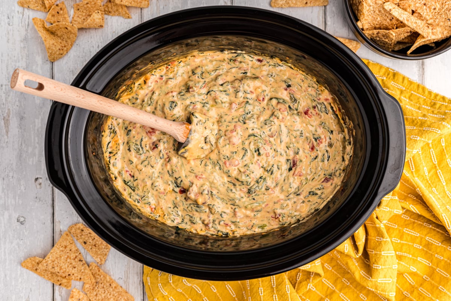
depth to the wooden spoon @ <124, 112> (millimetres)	496
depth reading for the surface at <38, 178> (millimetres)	647
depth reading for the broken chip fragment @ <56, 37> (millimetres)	623
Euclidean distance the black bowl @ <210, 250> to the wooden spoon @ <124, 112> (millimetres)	168
